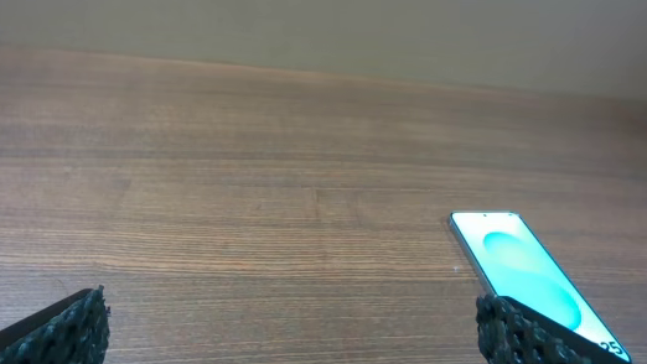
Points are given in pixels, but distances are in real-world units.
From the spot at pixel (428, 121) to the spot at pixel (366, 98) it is 8.9 cm.
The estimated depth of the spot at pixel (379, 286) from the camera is 29.8 cm.
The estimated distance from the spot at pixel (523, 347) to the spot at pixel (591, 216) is 40.0 cm.
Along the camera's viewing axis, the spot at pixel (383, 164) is 42.9 cm out.
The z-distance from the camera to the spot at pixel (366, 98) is 55.3 cm.
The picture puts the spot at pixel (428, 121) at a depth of 52.7 cm.
